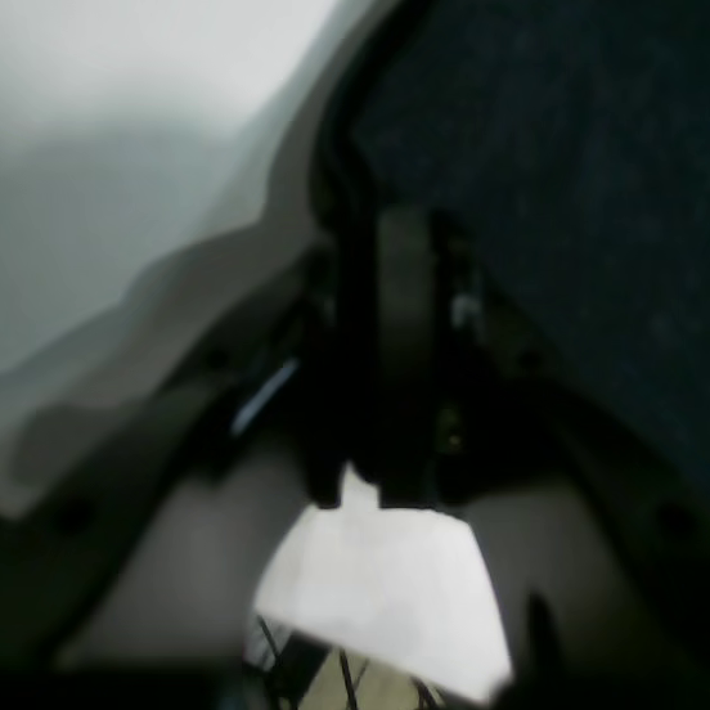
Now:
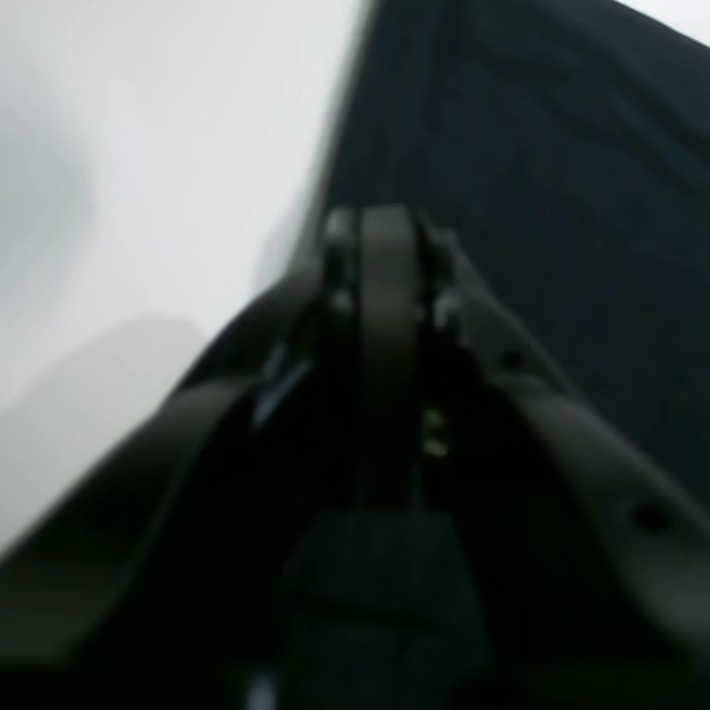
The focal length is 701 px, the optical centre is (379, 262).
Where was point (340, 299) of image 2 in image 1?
on the gripper
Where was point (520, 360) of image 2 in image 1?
on the gripper
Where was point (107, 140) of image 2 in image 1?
out of view
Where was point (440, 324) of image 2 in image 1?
on the gripper
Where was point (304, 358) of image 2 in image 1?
on the gripper
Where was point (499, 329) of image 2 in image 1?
on the gripper
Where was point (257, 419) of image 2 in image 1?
on the gripper
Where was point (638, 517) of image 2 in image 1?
on the gripper
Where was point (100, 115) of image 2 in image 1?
out of view
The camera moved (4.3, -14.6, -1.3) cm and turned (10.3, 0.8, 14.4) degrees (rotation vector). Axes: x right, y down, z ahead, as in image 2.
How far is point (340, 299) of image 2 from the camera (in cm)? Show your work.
Same point in image 1: it moves with the camera, so can't triangulate
Depth ≈ 10.2 cm
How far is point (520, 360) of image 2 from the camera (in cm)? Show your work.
Same point in image 1: it moves with the camera, so can't triangulate
Depth ≈ 8.6 cm
